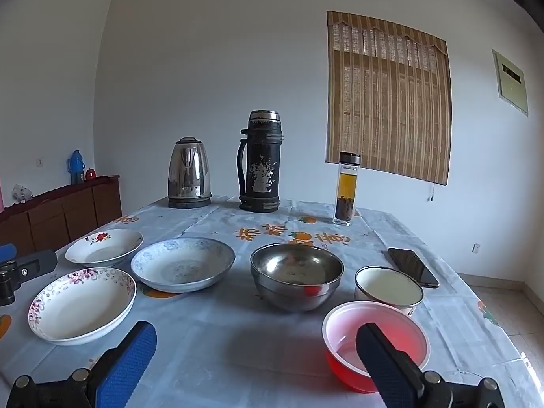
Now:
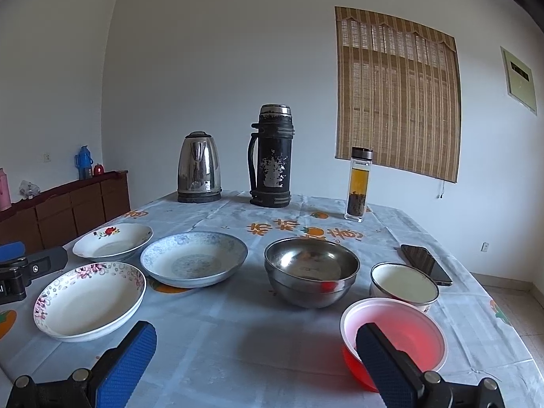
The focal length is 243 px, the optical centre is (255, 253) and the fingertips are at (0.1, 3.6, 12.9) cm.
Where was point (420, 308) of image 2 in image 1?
[404, 310]
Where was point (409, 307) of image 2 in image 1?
[392, 310]
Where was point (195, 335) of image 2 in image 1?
[184, 339]
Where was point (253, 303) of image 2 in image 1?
[240, 307]
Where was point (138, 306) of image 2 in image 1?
[129, 310]
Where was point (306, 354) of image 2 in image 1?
[290, 356]
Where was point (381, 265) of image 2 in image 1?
[367, 269]
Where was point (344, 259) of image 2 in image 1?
[329, 264]
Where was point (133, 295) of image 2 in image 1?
[124, 299]
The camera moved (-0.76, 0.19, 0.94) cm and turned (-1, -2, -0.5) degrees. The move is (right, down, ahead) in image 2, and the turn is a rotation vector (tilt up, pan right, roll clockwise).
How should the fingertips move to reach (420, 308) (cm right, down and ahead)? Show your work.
Same point in image 1: (404, 310)
Lens distortion: too large to triangulate
Depth by eye: about 23.7 cm
Right of the camera: about 19.9 cm
Down from the camera: about 6.5 cm
From the fingertips = (right, down, depth) - fingertips = (19.9, 6.5, 23.7) - (0.1, 3.6, 12.9) = (19.8, 2.9, 10.8) cm
Is that point where the fingertips would close? no
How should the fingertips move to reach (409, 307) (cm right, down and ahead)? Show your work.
Same point in image 1: (392, 310)
Lens distortion: too large to triangulate
Depth by eye: about 22.5 cm
Right of the camera: about 17.1 cm
Down from the camera: about 6.0 cm
From the fingertips = (right, down, depth) - fingertips = (17.1, 6.0, 22.5) - (0.1, 3.6, 12.9) = (17.0, 2.4, 9.6) cm
Is that point where the fingertips would close? no
